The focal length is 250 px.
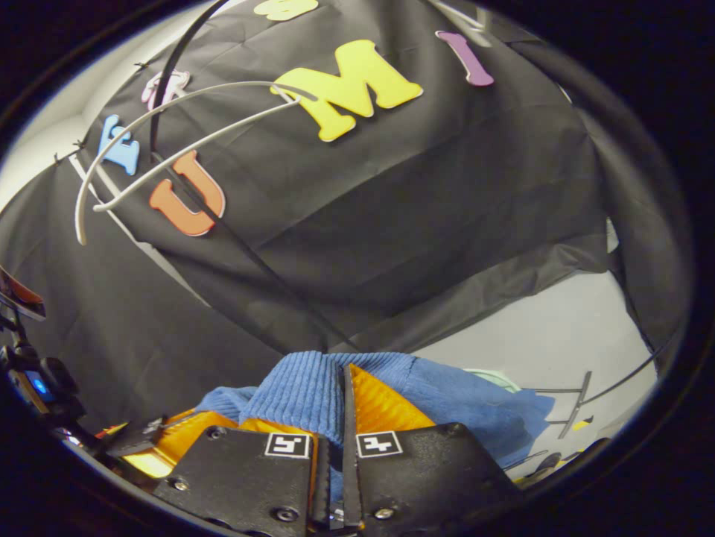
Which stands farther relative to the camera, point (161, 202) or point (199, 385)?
point (199, 385)

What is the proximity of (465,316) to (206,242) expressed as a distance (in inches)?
47.23

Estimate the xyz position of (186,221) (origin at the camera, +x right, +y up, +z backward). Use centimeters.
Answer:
(-55.3, 18.0, -61.7)

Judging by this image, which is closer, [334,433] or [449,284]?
[334,433]

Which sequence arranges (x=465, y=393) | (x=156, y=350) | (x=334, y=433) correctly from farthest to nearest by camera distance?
(x=156, y=350)
(x=465, y=393)
(x=334, y=433)

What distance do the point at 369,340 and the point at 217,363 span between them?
750 mm

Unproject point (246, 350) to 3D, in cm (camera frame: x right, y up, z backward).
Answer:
(-45.3, -38.9, -85.5)

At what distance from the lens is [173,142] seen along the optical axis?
0.465m

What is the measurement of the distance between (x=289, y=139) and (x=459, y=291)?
1.018 m

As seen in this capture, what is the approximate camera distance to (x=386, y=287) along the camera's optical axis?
3.181ft

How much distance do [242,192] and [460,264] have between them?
35.23 inches

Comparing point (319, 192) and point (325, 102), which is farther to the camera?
point (319, 192)

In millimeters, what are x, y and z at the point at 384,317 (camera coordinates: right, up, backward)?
(135, -267, -1126)

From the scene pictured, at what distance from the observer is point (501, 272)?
40.62 inches

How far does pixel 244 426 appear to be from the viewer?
7.2 centimetres

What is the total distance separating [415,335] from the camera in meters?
1.152

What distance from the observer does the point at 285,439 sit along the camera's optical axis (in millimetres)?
60

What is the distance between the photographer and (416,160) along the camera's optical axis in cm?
62.5

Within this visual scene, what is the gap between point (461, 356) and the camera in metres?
1.000

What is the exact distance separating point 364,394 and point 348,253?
0.739 metres

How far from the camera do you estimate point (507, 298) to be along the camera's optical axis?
3.388 feet

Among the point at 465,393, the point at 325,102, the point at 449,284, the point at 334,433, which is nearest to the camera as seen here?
the point at 334,433

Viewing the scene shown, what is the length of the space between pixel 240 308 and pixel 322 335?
0.407 m
